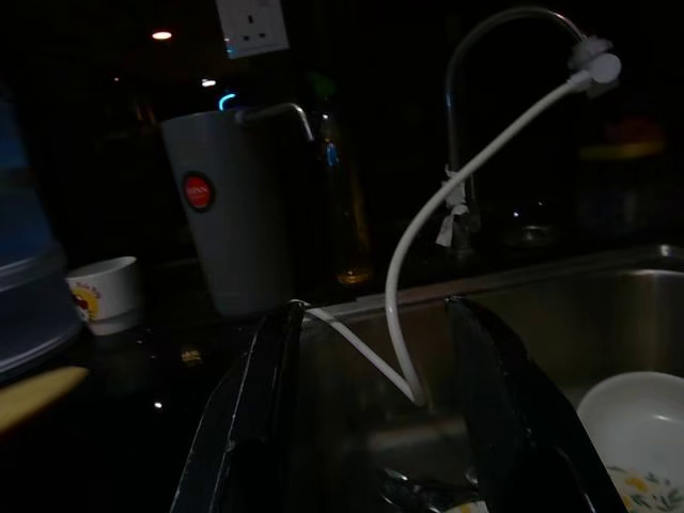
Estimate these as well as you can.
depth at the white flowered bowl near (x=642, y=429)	0.461m
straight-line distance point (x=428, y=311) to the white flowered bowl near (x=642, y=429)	0.258m
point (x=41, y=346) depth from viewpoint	0.490m
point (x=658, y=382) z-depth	0.480m
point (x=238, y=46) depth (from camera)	0.565m
